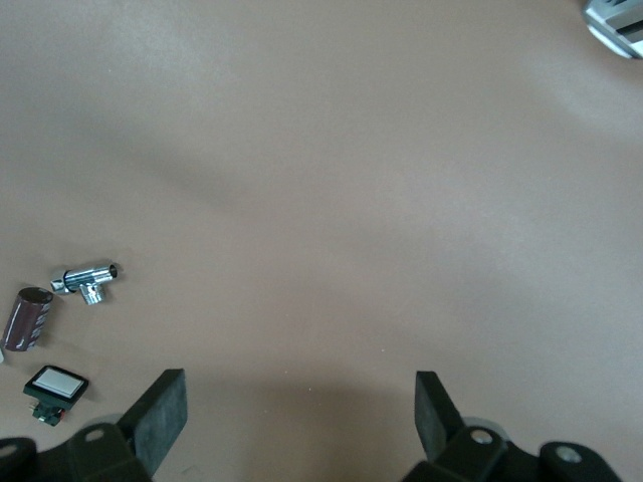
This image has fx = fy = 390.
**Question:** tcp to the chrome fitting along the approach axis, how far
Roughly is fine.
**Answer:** About 225 mm along the axis.

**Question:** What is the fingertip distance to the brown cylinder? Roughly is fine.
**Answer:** Distance is 371 mm.

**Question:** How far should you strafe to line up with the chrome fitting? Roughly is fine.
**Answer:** From here, 228 mm to the left.

